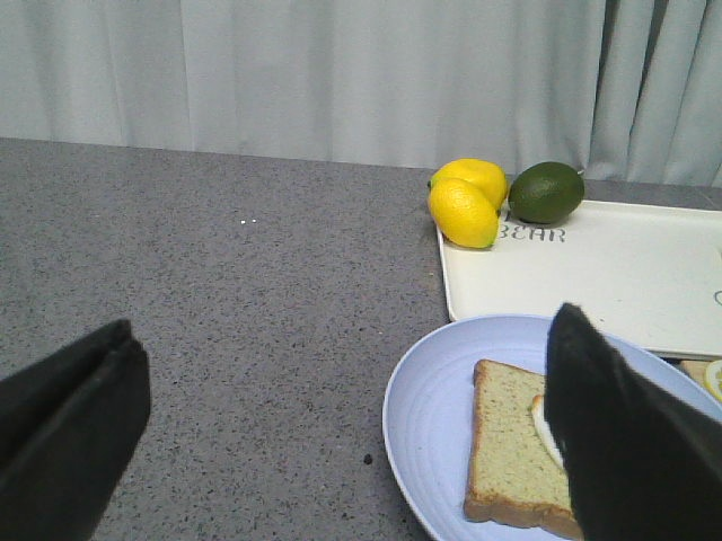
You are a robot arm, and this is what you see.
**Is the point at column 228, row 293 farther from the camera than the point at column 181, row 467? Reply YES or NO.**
YES

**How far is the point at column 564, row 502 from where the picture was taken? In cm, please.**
Approximately 30.0 centimetres.

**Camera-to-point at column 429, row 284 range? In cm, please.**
I'd estimate 51.2 centimetres.

